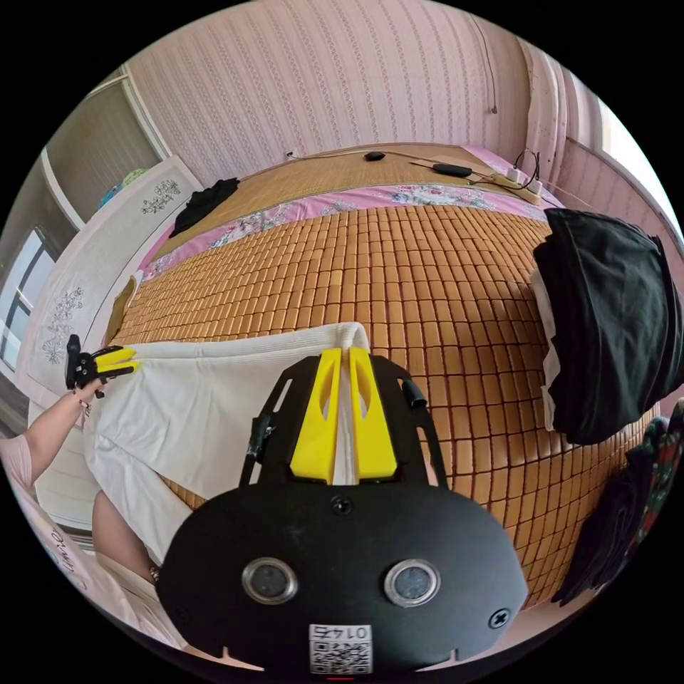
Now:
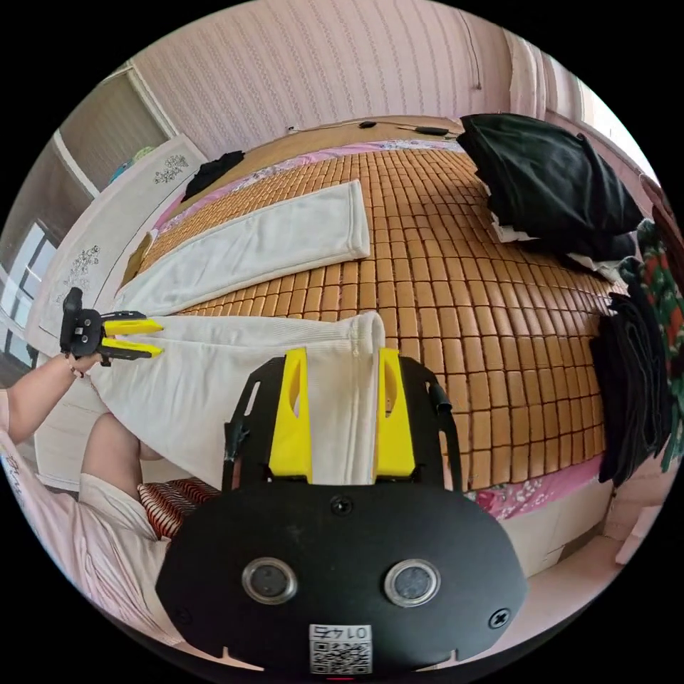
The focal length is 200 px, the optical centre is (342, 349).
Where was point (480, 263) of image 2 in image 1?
[512, 471]
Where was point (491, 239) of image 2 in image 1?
[534, 419]
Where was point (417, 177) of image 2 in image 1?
[449, 274]
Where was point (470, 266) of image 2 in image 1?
[500, 478]
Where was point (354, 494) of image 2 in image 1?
on the gripper
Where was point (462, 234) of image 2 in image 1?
[503, 416]
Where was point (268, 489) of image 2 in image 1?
on the gripper
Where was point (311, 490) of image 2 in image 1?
on the gripper
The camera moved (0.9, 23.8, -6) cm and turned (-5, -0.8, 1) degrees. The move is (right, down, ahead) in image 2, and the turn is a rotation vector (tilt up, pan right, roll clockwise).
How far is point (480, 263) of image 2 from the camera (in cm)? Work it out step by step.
Match in image 1: (512, 471)
Lens distortion: too large to triangulate
Depth ≈ 22.1 cm
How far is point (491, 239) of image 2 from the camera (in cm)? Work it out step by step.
Match in image 1: (534, 419)
Lens distortion: too large to triangulate
Depth ≈ 23.3 cm
